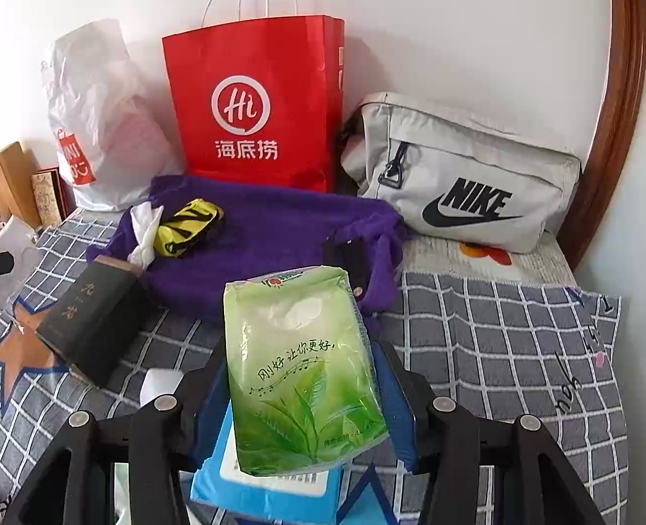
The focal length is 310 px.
Input: Guess how far the surface at (529, 216) is from the lens.
Output: 34.9 cm.
Input: I'm checking: the surface at (210, 269) further than 10 cm from the camera? Write 1 for yes and 0 for no.
Output: 1
Input: Give me the difference in range between the surface at (477, 213) and the surface at (166, 339), the first being farther.
Output: 8.8 cm.
Input: So which is further, the surface at (183, 259) or the surface at (167, 130)?
Output: The surface at (167, 130).
Input: At what distance from the camera does the surface at (181, 123) appear?
Output: 38.9 cm.
Input: How far is the surface at (477, 213) away from the surface at (210, 269)?
Output: 34.4 cm.
